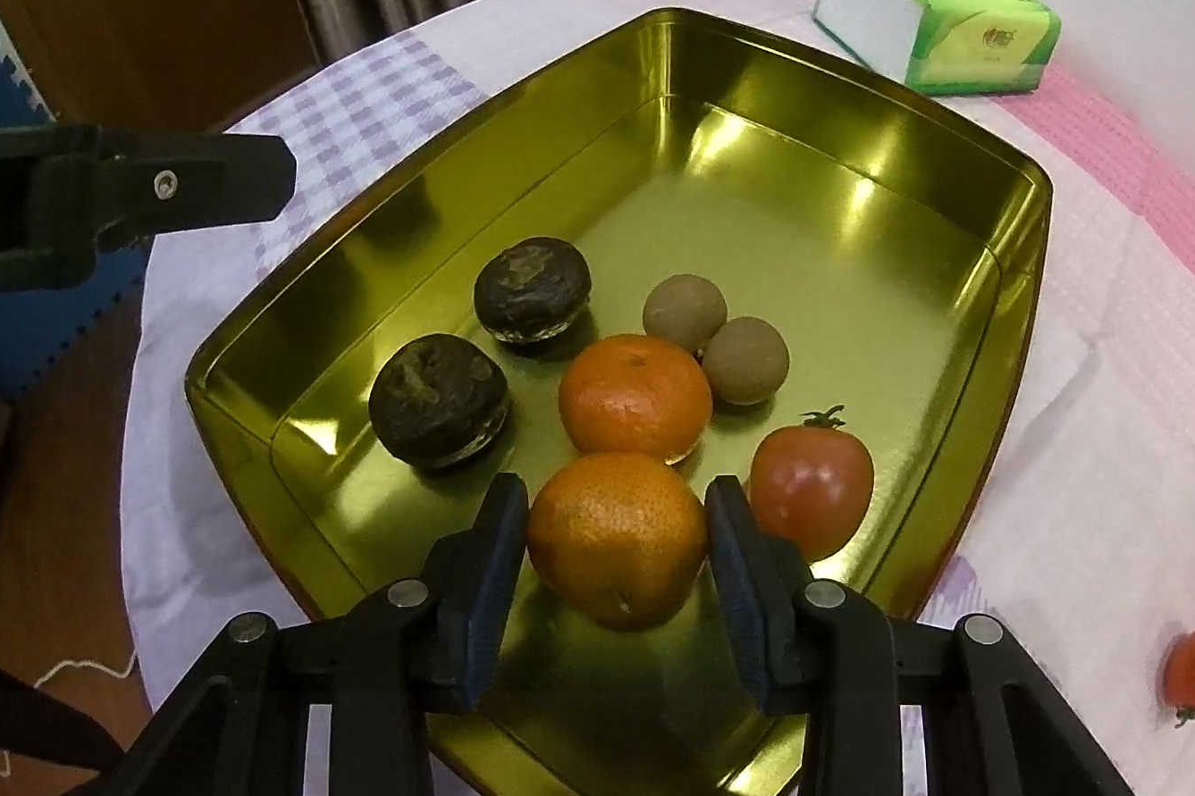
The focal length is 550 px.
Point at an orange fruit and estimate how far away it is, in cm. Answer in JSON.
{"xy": [634, 391], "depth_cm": 13.2}
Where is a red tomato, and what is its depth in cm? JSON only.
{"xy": [812, 476], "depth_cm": 12.0}
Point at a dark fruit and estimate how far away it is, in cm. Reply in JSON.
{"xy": [440, 396], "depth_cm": 14.0}
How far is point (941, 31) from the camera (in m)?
0.210
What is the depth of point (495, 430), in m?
0.151
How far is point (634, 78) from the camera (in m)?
0.219
